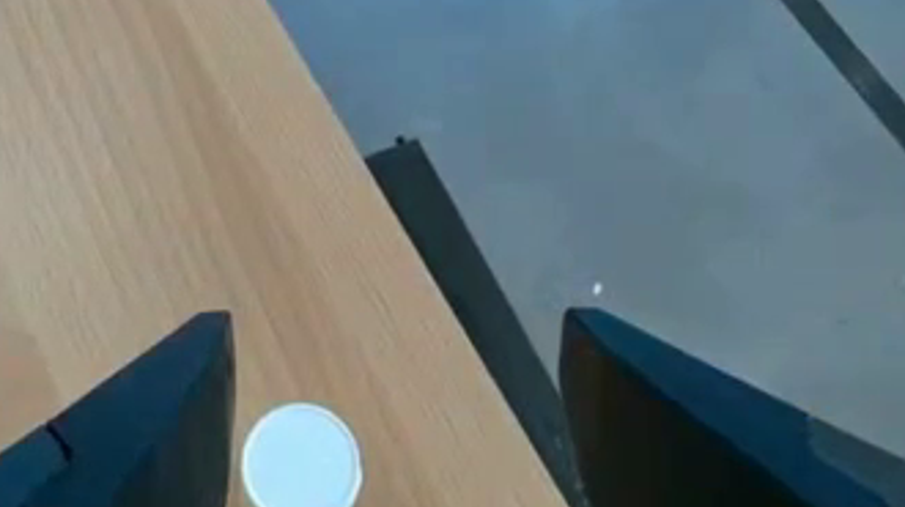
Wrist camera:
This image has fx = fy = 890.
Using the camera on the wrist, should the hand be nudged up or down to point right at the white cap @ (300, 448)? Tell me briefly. Down in the wrist-cam view.
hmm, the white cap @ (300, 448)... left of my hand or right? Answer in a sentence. I'm going with left.
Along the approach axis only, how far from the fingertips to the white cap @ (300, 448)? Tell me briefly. 2.6 inches more.
